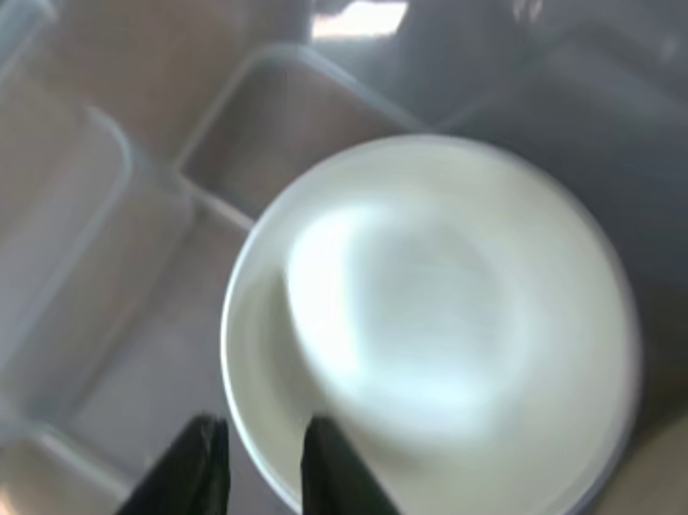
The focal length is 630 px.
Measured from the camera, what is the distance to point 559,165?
25.8 cm

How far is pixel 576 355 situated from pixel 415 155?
0.246ft

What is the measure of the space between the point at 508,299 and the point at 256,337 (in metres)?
0.082

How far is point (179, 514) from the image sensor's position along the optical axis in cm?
6.3

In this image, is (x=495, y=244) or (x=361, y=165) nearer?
(x=361, y=165)

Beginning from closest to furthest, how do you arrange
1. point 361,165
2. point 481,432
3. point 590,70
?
1. point 361,165
2. point 481,432
3. point 590,70

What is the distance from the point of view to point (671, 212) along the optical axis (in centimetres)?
26.4

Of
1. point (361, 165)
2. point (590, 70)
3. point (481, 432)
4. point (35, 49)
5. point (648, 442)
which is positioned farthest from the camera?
point (590, 70)

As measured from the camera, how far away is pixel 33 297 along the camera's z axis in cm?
13.4

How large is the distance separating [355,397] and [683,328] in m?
0.136

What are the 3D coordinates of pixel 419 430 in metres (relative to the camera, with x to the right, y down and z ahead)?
(0.024, 0.057, 0.214)

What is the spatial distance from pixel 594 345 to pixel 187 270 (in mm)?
137

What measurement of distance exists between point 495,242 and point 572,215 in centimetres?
2.7

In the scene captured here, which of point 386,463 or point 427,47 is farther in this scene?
point 427,47

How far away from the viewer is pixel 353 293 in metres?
0.215

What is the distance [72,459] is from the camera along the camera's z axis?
0.218 metres

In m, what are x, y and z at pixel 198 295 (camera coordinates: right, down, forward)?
(-0.054, 0.014, 0.230)

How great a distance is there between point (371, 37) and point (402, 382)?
0.133 m

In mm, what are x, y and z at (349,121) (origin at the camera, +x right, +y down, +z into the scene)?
(2, -53, 244)

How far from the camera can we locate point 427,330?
217mm

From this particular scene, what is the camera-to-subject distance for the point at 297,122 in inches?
9.47

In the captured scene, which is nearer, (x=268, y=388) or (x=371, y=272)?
(x=268, y=388)

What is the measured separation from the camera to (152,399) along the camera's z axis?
22.5cm
